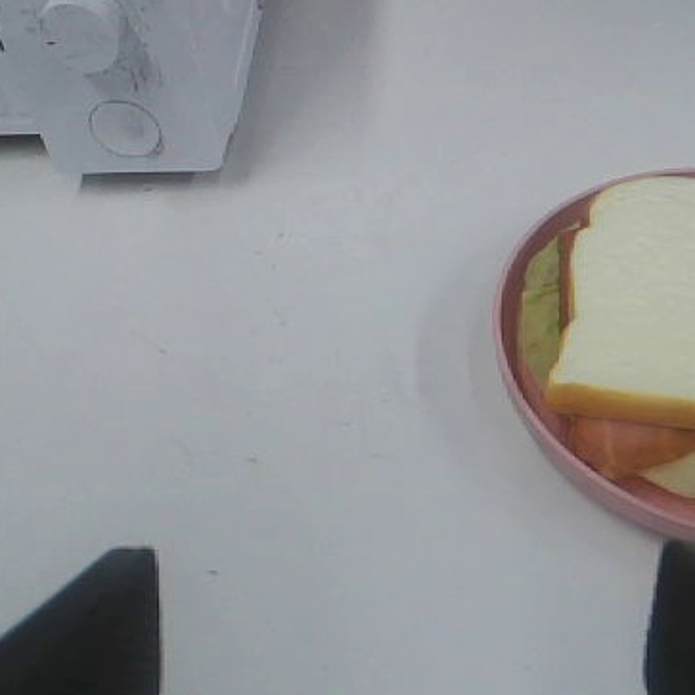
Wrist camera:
(1) Before grasping the microwave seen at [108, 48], should you move the gripper right? Write 1 for yes and 0 for no.
Solution: 0
(2) How much further along its pointing direction must the tool tip go to reach the level of the knob seen at [83, 20] (mm)? No need to be exact.
Solution: 364 millimetres.
(3) If you want to line up with the sandwich, is it a left or a right move?
Solution: Right.
